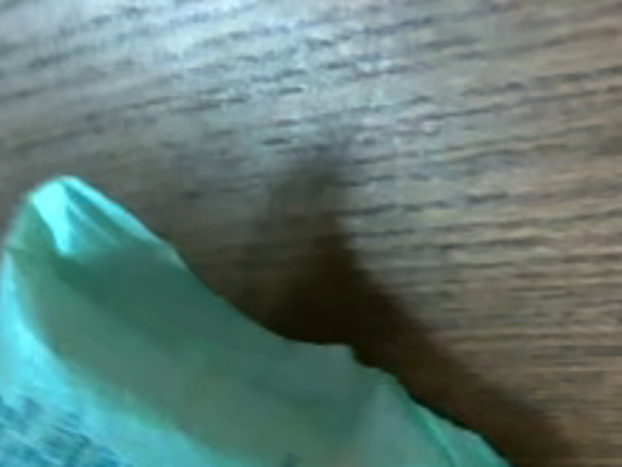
### Checking: how far is point (18, 275) from my camera right now, in cm? Reply in plain English.
Around 9.3 cm.

### Checking: how far is point (547, 131) from my camera right now, in cm? Reply in plain English.
Around 9.1 cm.

### Checking: how far is point (114, 140) from my camera right now, in cm? Reply in plain English.
Around 11.9 cm.

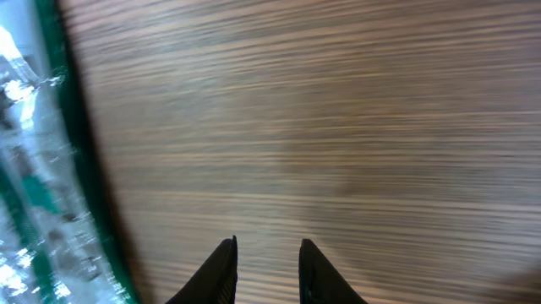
### Checking: how far is point (327, 58) from my camera right now, in cm? Reply in plain English.
Around 9.7 cm.

### Checking: how far is point (316, 112) from my camera right now, in cm? Reply in plain English.
Around 10.5 cm.

### Checking: how far is point (434, 290) from my camera right now, in cm? Reply in plain English.
Around 11.6 cm.

